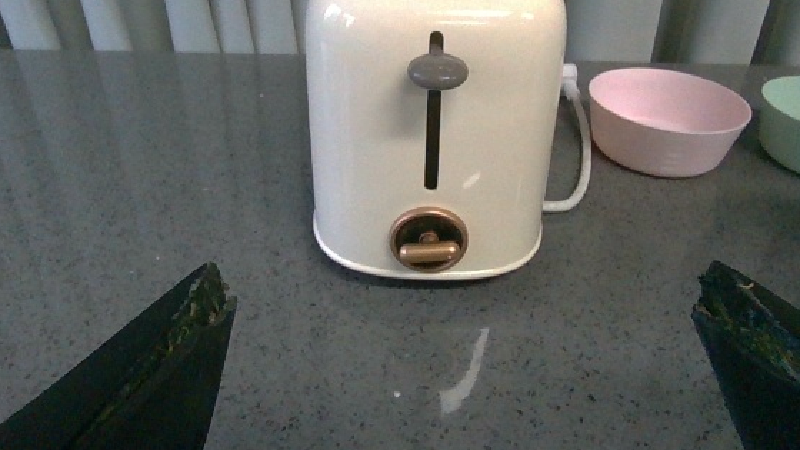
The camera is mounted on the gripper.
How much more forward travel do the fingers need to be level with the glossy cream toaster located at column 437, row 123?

147 mm

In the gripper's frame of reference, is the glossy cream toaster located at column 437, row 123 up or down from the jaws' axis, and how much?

down by 46 mm

